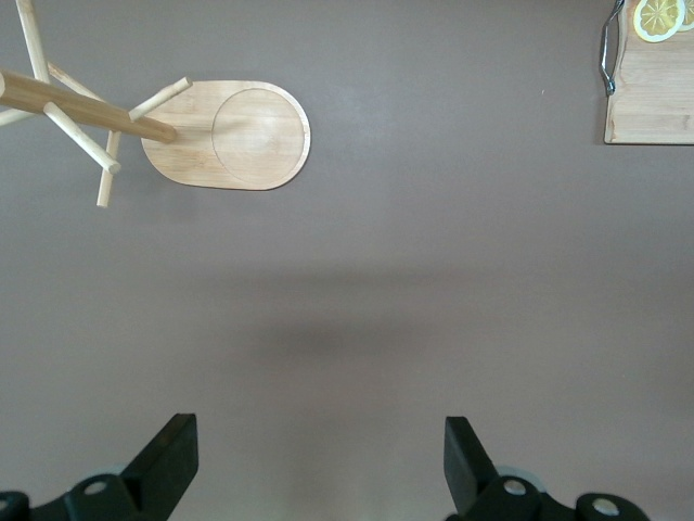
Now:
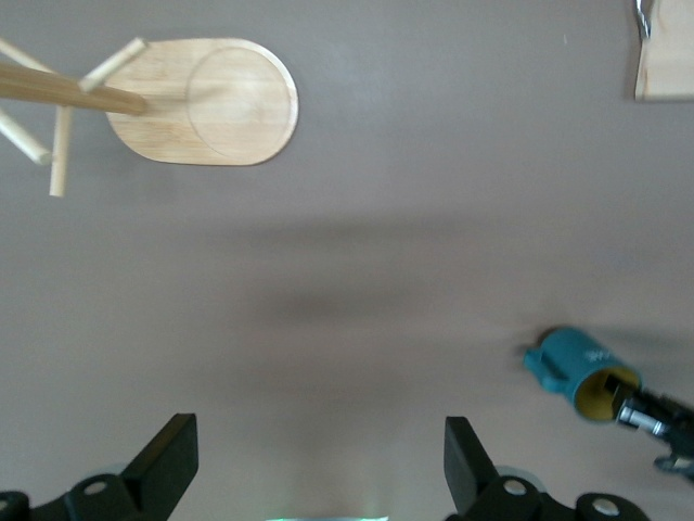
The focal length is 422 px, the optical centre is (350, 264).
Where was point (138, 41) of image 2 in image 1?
[184, 80]
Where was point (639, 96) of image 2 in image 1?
[608, 140]
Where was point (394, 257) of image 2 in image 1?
[392, 277]
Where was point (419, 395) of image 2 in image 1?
[412, 410]
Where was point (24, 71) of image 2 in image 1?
[91, 101]
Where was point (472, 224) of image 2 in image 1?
[463, 249]
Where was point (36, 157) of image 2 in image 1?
[106, 167]
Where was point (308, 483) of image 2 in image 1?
[304, 497]
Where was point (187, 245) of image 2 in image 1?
[203, 261]
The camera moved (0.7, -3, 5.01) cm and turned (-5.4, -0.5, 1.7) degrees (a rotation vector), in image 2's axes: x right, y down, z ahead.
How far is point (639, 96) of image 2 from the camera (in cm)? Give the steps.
Match in image 1: (608, 140)
Lens distortion: small
Without the rotation = (608, 140) rotated by (5.4, 0.5, -1.7) degrees = (617, 87)
Parallax in x = 617 - 639 = -22 px
Pixels from centre = 617 - 350 = 267 px
Depth = (focal length × move right - pixels from centre × move ahead) / parallax = (422 × 0.7 - 267 × 5.01) / (-22) = (295.4 - 1337.67) / (-22) = -1042.27 / (-22) = 47.4 cm
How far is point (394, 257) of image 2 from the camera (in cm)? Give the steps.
Match in image 1: (392, 277)
Lens distortion: small
Without the rotation = (392, 277) rotated by (5.4, 0.5, -1.7) degrees = (396, 236)
Parallax in y = 236 - 257 = -21 px
Pixels from centre = 236 - 264 = -28 px
Depth = (focal length × move down - pixels from centre × move ahead) / parallax = (422 × (-3) - (-28) × 5.01) / (-21) = (-1266 - (-140.28)) / (-21) = -1125.72 / (-21) = 53.6 cm
